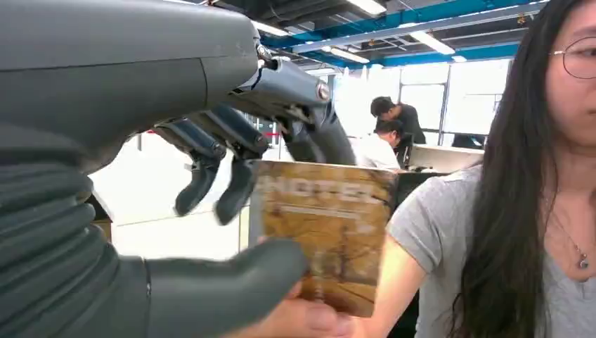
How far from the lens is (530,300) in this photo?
41.9 cm

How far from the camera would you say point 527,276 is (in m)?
0.420

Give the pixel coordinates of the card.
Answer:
(329, 236)

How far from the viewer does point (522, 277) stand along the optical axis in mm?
422
